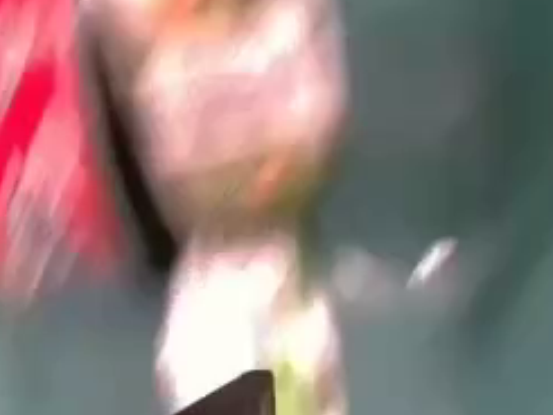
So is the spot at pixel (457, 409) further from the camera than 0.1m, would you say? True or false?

True

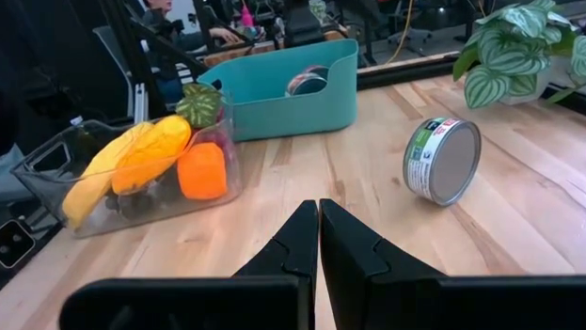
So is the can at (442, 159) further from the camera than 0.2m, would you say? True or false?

True

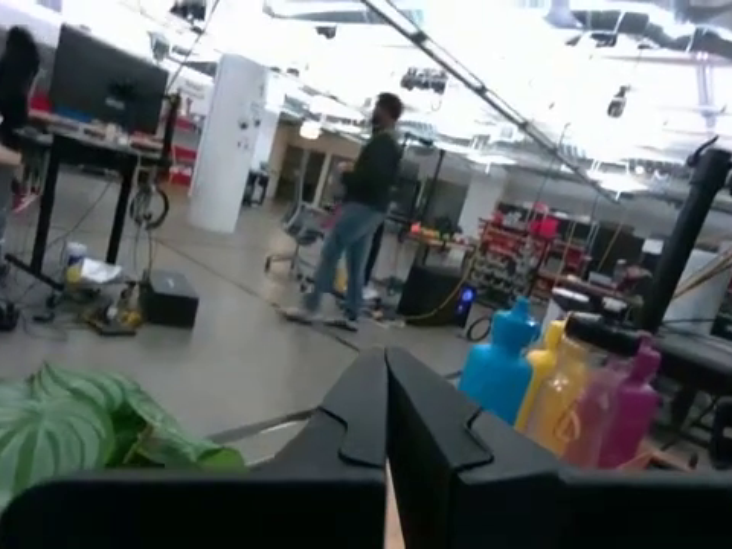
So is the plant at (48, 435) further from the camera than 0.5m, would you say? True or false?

False

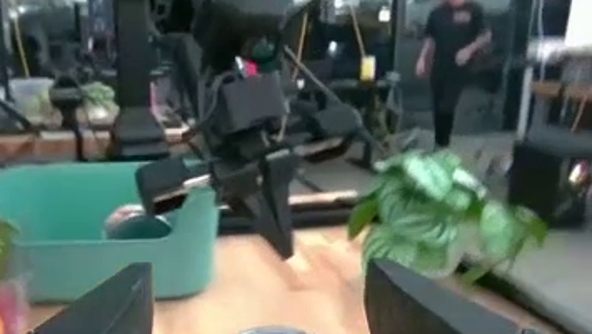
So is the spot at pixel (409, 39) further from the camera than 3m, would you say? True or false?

True

